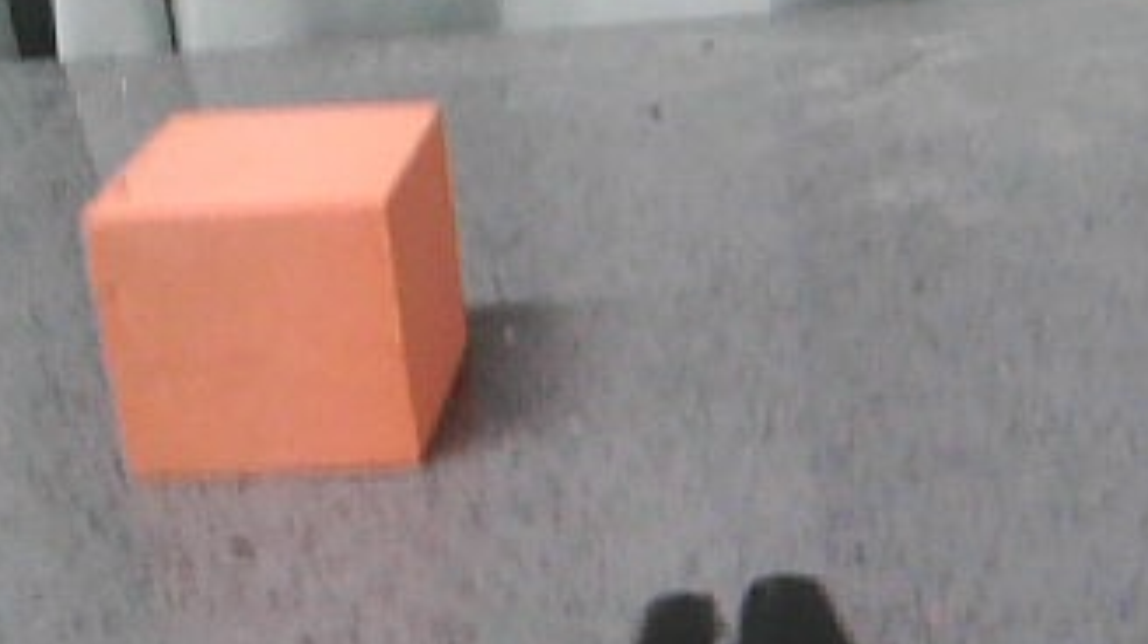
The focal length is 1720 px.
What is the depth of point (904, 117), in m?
0.552
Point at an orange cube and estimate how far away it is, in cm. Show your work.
Location: (271, 250)
Opposite edges: (95, 300), (459, 280)
Apparent size = √((459 - 95)² + (300 - 280)²) = 365 px
True size ≈ 7.8 cm
Depth = focal length · true size / apparent size = 1720 · 7.8 / 365 = 36.8 cm
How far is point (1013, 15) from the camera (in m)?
0.650
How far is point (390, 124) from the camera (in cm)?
38.0
